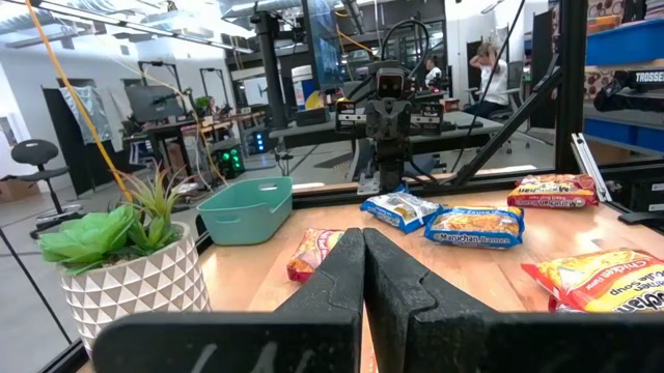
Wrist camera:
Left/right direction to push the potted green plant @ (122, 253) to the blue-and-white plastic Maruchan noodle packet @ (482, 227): right.
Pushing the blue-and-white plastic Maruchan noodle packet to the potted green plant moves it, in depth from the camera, closer
